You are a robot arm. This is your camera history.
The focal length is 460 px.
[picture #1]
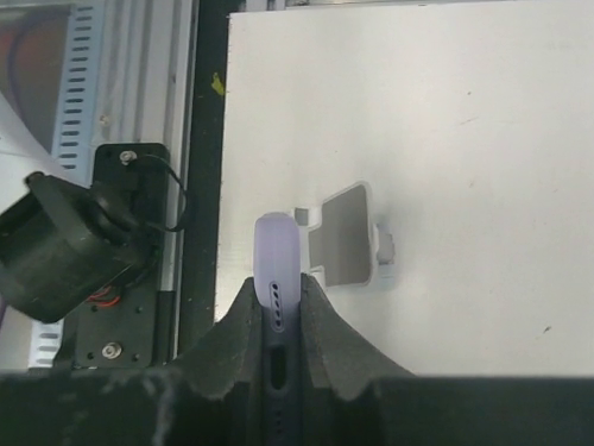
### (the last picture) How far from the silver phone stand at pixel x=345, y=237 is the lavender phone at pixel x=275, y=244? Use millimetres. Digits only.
192

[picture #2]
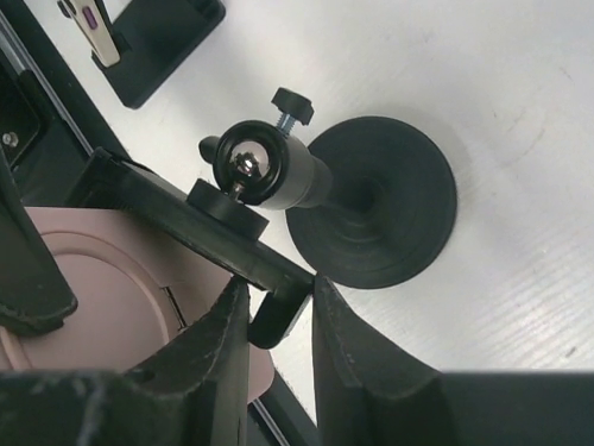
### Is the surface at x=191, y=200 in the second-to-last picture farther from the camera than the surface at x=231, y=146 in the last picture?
yes

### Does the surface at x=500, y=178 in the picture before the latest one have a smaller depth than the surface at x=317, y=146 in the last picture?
no

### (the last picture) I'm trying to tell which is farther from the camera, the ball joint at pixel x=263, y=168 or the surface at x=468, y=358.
surface at x=468, y=358

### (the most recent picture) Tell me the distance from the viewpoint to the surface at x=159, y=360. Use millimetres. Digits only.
83

